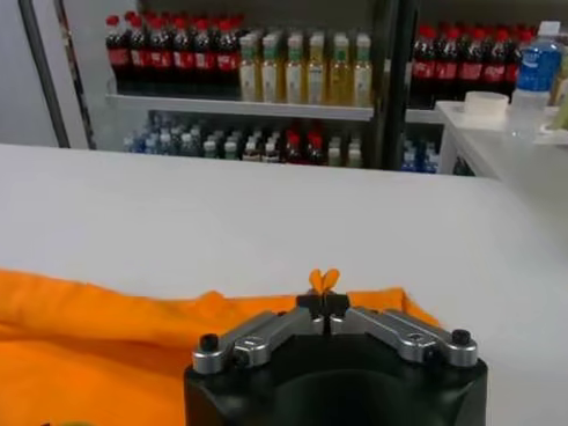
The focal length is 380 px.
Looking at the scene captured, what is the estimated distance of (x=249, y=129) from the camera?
1.490 metres

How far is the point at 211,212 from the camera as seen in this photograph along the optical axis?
0.429 meters

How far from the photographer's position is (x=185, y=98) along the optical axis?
1.247m

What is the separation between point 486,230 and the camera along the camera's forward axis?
0.391 m

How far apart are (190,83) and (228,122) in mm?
259

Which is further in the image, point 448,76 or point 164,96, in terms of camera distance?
point 164,96

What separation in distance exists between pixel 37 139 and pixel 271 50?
154.5 cm

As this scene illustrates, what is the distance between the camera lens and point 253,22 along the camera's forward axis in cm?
141.6

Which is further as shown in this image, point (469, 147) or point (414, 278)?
point (469, 147)

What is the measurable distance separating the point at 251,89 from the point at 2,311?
105.9cm

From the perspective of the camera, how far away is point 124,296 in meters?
0.290

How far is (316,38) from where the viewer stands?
1.162 meters

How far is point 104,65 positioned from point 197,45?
0.360m

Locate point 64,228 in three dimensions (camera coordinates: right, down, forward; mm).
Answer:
(-223, 16, 401)

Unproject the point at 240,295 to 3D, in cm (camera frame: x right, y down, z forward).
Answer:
(-3.4, 6.6, 30.5)

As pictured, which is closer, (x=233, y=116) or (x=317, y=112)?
(x=317, y=112)

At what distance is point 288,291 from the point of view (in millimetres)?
309

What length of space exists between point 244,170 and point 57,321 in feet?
1.032

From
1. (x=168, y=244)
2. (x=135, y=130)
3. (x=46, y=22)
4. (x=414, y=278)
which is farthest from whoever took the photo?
(x=46, y=22)

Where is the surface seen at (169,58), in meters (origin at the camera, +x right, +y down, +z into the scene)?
(-0.359, -0.487, 1.223)

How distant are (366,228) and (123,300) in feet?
0.778

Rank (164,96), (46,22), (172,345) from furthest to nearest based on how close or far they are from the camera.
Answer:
(46,22) → (164,96) → (172,345)

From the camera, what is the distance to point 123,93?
1.299 m
